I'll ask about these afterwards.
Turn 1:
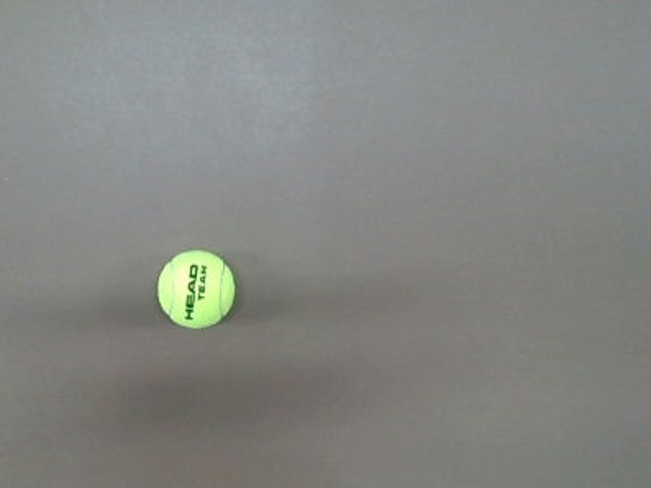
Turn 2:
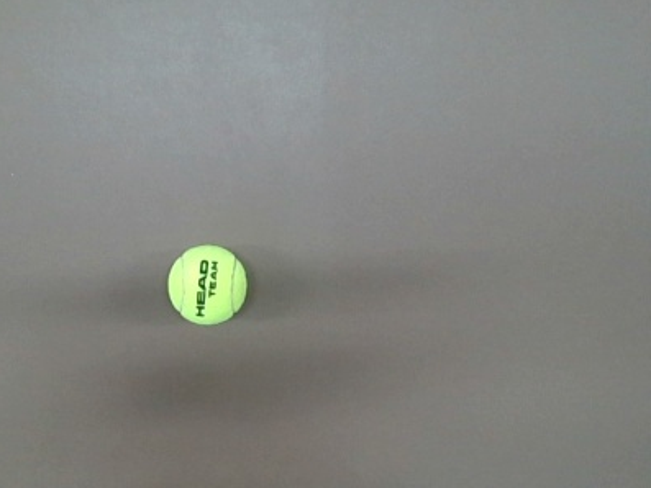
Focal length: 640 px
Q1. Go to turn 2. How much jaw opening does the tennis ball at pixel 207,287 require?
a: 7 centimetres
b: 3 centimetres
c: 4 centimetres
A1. a

